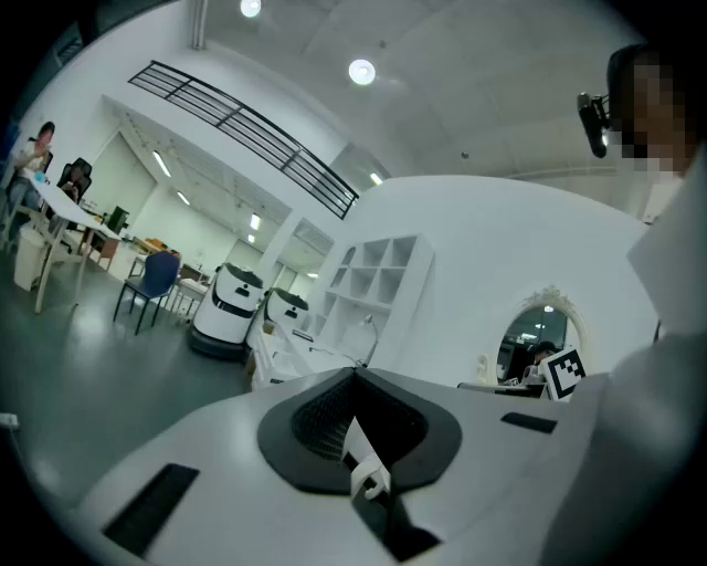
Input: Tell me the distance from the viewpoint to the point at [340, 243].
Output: ~2.863 metres
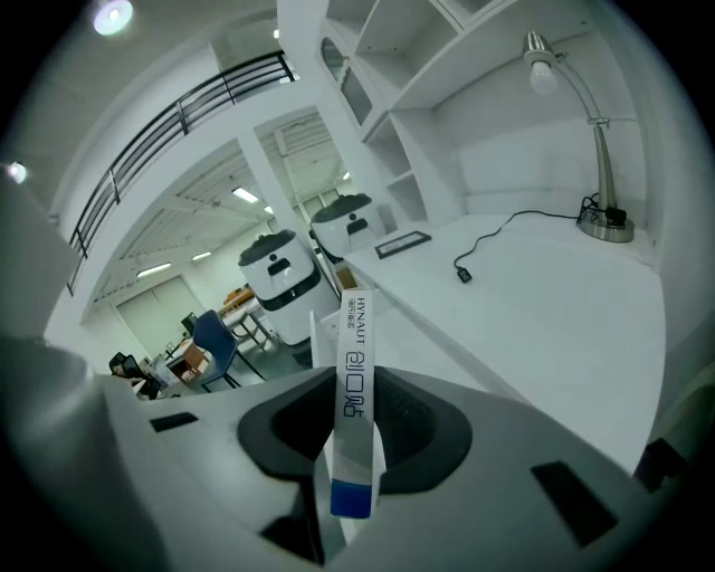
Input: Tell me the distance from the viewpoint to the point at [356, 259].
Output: ~0.717 metres
